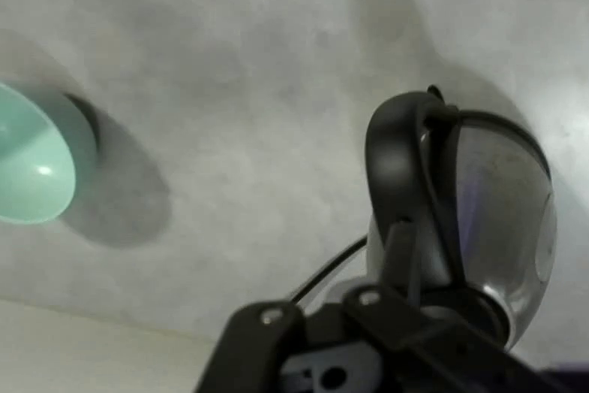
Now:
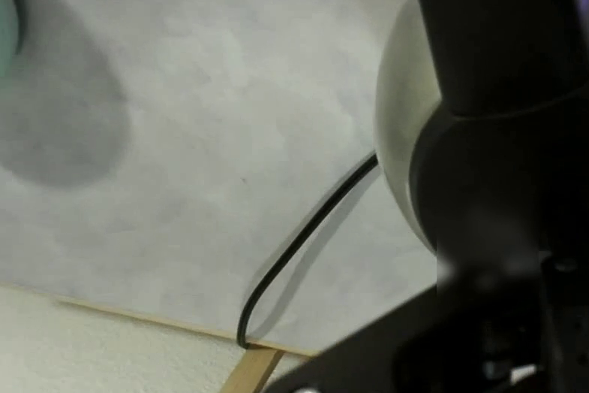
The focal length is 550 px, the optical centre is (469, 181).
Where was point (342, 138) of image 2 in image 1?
[323, 219]
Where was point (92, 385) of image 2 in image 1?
[138, 381]
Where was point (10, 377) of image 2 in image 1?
[76, 377]
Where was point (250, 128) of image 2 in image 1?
[259, 212]
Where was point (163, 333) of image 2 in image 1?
[187, 339]
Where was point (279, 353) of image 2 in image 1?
hidden
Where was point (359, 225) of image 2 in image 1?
[336, 275]
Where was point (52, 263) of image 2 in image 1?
[112, 298]
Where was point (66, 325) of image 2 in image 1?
[112, 335]
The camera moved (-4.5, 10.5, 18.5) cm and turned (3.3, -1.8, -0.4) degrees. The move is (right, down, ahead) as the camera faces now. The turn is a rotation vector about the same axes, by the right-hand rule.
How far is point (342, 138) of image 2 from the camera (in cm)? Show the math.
Match in image 1: (323, 219)
Lens distortion: small
With the camera's turn undone = (323, 219) rotated by (-3.3, 1.8, 0.4) degrees = (340, 250)
Disparity in y = 250 − 138 = 112 px
Pixels from centre = 250 − 181 = 69 px
Depth = (focal length × move down − pixels from centre × move ahead) / disparity = (550 × 10.5 − 69 × 18.5) / 112 = (5775 − 1276.5) / 112 = 4498.5 / 112 = 40.2 cm
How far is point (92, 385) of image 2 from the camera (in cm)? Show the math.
Match in image 1: (138, 381)
Lens distortion: small
With the camera's turn undone = (138, 381) rotated by (-3.3, 1.8, 0.4) degrees = (152, 411)
Disparity in x = 152 − 92 = 60 px
Pixels from centre = 152 − 469 = -317 px
Depth = (focal length × move right − pixels from centre × move ahead) / disparity = (550 × (-4.5) − (-317) × 18.5) / 60 = (-2475 − (-5864.5)) / 60 = 3389.5 / 60 = 56.5 cm
